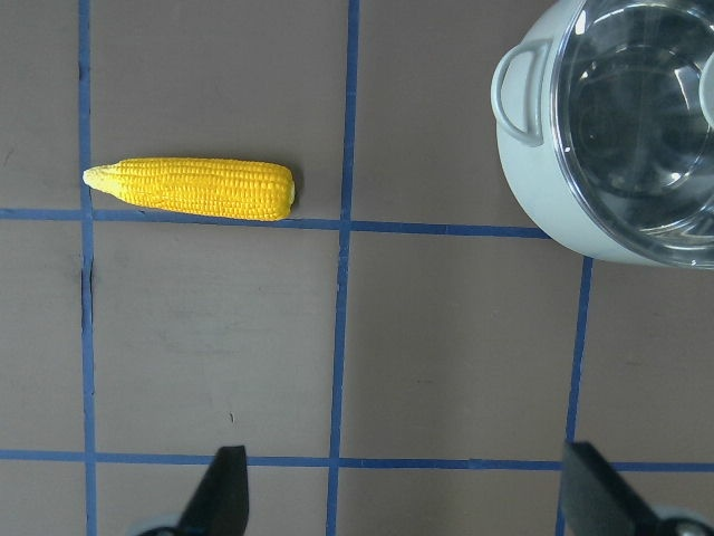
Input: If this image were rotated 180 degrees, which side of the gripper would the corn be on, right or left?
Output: right
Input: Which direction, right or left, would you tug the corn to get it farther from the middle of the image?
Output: left
